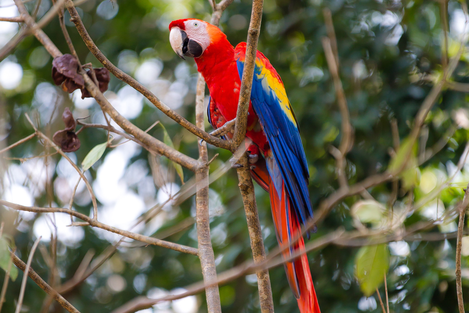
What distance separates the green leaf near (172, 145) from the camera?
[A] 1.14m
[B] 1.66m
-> A
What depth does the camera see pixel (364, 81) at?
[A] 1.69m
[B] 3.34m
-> A
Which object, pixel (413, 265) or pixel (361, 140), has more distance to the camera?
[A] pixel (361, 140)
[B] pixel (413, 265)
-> A
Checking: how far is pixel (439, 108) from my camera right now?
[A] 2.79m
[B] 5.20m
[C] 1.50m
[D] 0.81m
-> C
